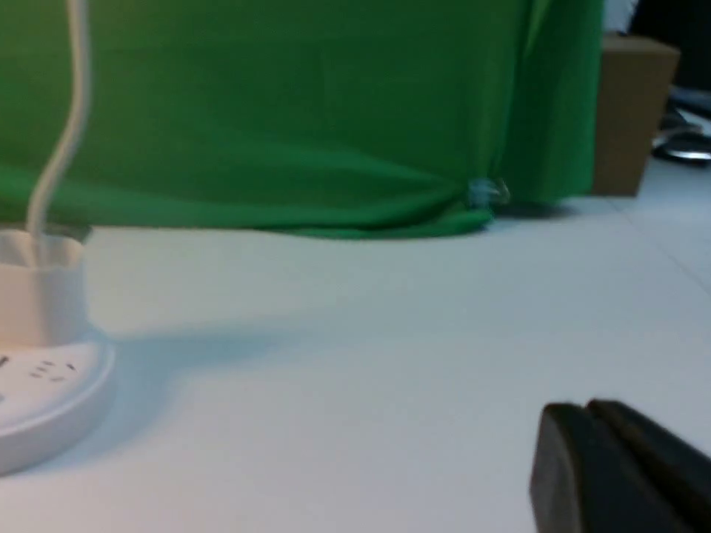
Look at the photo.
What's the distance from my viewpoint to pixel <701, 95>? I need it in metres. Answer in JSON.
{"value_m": 1.123}

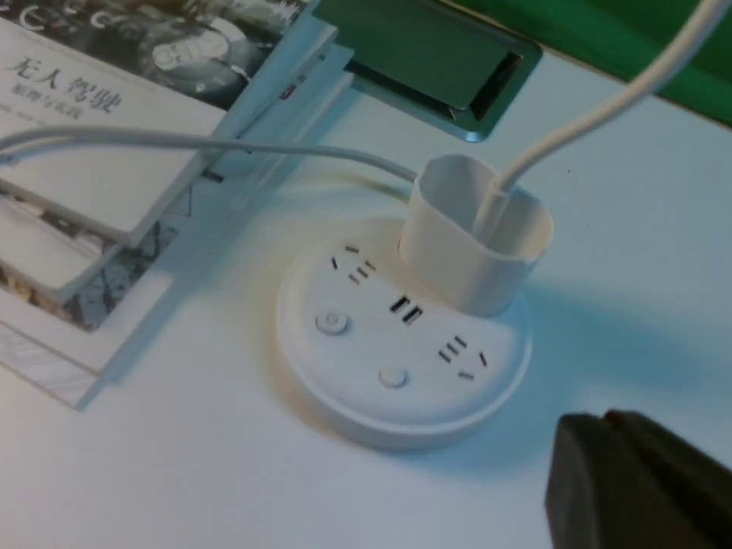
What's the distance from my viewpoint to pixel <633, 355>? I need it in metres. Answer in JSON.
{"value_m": 0.391}

